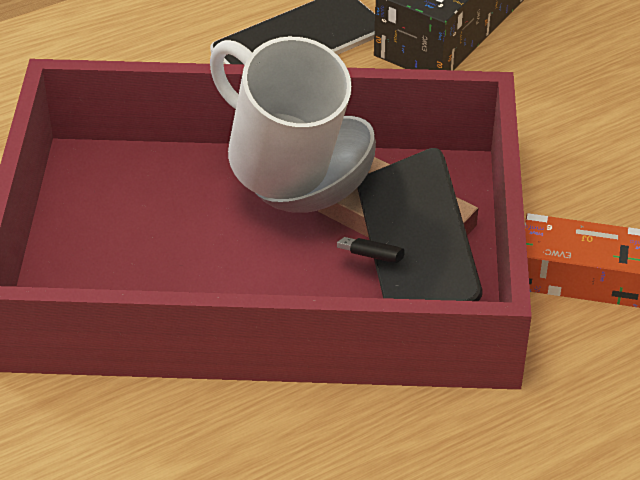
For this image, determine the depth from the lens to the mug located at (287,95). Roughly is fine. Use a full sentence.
The distance between the lens and the mug located at (287,95) is 1.19m.
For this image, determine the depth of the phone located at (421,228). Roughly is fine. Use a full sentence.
The distance between the lens and the phone located at (421,228) is 1.16m.
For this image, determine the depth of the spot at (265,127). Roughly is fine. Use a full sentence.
The distance between the lens and the spot at (265,127) is 1.11m.
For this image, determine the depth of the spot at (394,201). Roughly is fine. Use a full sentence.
The distance between the lens and the spot at (394,201) is 1.19m.
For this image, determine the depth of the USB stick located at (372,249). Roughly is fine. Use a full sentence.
The distance between the lens and the USB stick located at (372,249) is 1.15m.
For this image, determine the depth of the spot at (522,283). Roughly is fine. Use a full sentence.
The distance between the lens and the spot at (522,283) is 1.07m.
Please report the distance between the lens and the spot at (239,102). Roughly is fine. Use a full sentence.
The spot at (239,102) appears at a camera distance of 1.13m.
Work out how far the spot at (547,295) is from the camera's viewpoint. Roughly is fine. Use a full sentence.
Along the camera's viewing axis, the spot at (547,295) is 1.17m out.
